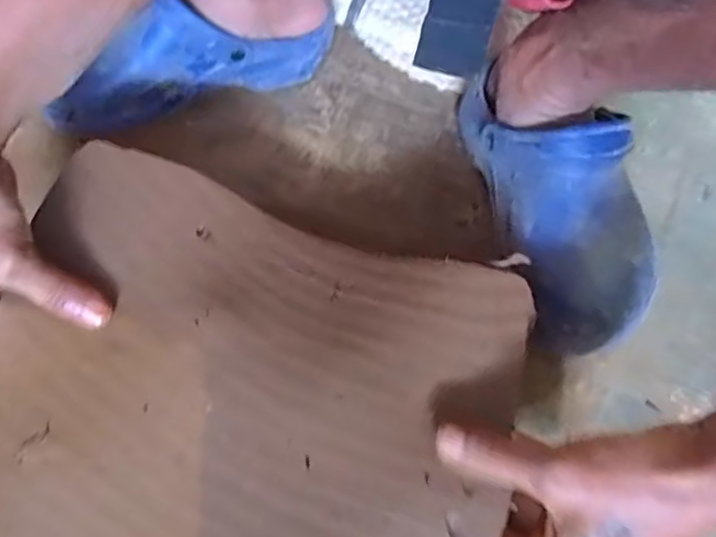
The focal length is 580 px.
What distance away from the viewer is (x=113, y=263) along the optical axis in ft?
1.141

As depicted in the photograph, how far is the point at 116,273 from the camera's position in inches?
13.59

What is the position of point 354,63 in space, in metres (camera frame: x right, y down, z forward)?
(-0.005, -0.191, 0.566)

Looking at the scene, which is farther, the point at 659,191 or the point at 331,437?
the point at 659,191

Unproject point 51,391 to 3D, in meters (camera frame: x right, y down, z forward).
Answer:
(-0.172, 0.069, 0.308)

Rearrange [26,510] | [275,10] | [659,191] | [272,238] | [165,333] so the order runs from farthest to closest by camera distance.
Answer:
1. [659,191]
2. [275,10]
3. [272,238]
4. [165,333]
5. [26,510]

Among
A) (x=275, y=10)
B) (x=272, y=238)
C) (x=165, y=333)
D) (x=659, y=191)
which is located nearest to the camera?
(x=165, y=333)

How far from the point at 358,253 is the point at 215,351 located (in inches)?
4.79

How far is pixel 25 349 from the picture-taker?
0.314 metres

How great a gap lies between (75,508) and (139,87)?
0.339m

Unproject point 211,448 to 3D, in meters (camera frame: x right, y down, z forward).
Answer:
(-0.081, 0.099, 0.309)

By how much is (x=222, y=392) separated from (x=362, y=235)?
198mm

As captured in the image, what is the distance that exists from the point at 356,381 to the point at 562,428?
0.542ft

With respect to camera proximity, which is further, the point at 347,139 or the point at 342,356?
the point at 347,139

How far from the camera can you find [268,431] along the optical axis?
1.044ft

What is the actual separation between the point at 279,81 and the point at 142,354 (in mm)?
299

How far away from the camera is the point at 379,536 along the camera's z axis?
296 millimetres

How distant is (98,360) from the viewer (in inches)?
12.57

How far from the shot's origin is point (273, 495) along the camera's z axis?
0.304 m

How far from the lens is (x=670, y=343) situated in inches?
17.81

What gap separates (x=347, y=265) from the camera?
0.393m

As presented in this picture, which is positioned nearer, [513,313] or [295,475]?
[295,475]

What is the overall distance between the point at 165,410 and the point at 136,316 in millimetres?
62
